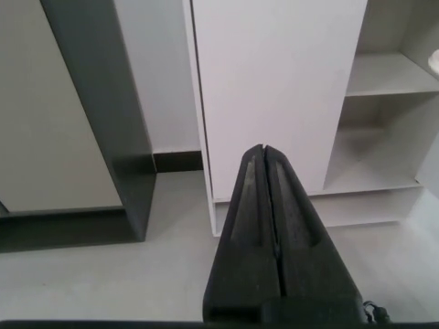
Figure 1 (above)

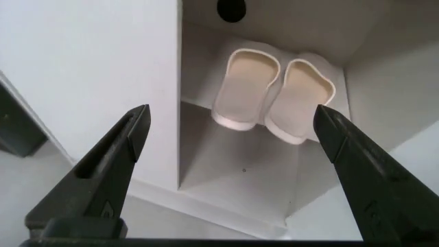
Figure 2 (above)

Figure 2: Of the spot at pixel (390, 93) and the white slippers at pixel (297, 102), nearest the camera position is the spot at pixel (390, 93).
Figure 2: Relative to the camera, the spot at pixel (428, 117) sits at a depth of 21.7 cm.
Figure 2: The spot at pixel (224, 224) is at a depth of 45.0 cm.
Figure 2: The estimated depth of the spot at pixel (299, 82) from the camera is 36.5 cm.
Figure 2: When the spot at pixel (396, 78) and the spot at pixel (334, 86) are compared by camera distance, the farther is the spot at pixel (334, 86).
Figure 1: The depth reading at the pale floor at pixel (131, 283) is 59.6 cm.
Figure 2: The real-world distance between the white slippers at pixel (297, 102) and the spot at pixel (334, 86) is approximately 6.5 cm.
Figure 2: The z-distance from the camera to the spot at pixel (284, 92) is 35.3 cm.
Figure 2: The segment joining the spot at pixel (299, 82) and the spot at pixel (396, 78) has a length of 12.6 cm.
